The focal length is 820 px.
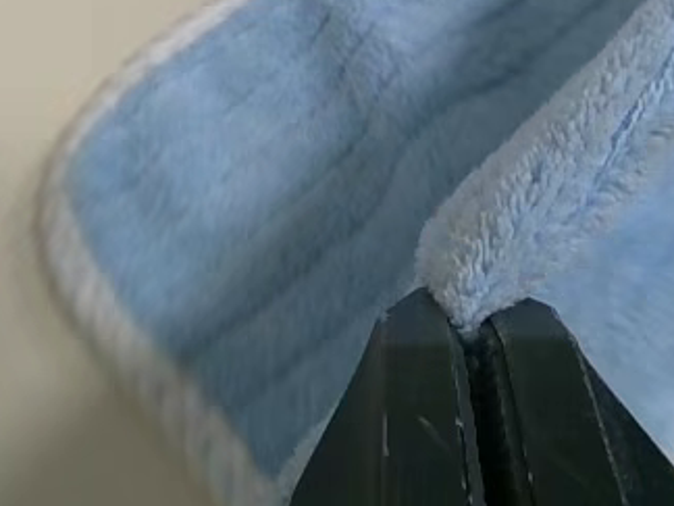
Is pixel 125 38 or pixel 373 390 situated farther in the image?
pixel 125 38

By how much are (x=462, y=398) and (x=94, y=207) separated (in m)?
0.11

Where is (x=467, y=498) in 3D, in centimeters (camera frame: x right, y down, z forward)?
(1.0, 1.9, 6.3)

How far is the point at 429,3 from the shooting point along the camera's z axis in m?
0.17

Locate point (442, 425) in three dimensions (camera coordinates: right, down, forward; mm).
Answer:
(9, 15, 69)

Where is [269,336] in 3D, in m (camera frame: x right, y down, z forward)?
(-0.012, 0.015, 0.149)

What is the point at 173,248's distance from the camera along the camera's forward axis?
16.0 cm

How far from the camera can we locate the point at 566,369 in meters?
0.07

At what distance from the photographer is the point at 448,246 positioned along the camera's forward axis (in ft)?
0.28

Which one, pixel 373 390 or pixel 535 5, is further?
pixel 535 5

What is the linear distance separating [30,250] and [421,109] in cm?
8.2

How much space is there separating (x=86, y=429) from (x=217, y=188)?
0.168ft

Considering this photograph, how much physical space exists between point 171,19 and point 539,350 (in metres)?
0.13

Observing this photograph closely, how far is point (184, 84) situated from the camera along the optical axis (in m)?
0.17

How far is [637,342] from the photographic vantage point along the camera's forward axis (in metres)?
0.13

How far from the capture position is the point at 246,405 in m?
0.15

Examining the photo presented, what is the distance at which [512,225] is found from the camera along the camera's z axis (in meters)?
0.09

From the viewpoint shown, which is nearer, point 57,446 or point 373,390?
point 373,390

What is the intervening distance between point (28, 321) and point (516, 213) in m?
0.11

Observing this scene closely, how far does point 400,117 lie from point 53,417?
0.284 ft

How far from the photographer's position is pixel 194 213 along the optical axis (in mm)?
161
